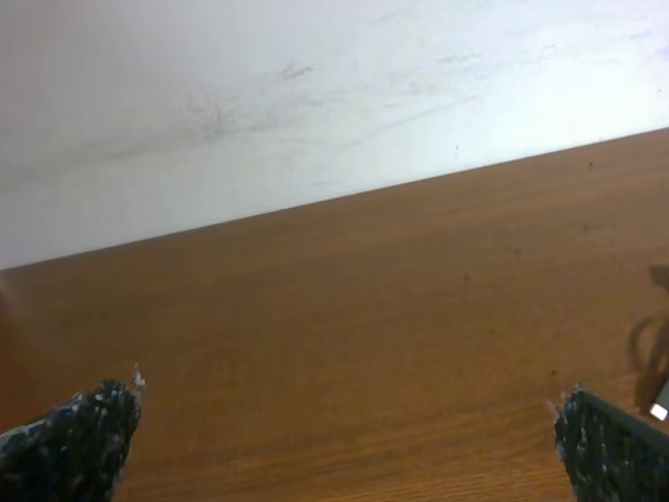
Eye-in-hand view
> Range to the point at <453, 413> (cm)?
around 28.8 cm
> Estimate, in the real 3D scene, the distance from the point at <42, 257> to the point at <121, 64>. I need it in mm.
around 323 mm
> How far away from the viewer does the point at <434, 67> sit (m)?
around 0.551 m
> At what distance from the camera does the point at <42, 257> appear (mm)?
around 689 mm
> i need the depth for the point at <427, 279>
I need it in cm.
around 41.8 cm
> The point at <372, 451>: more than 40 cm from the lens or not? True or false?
false
